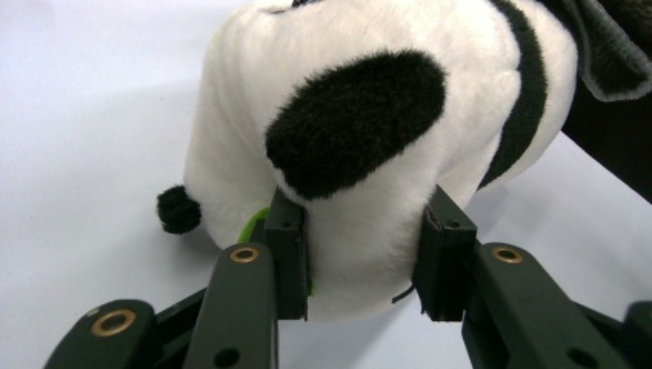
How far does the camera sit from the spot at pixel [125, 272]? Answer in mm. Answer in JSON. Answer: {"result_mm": 141}
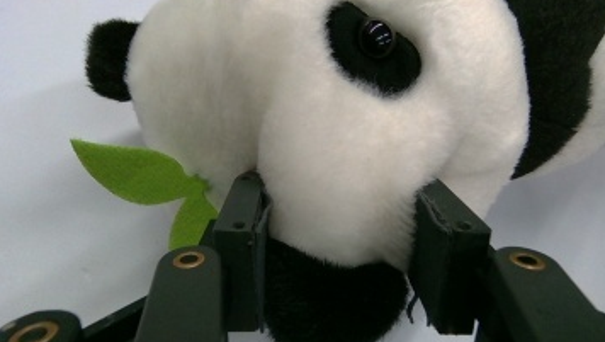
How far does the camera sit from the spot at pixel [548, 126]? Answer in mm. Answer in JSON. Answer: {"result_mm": 129}
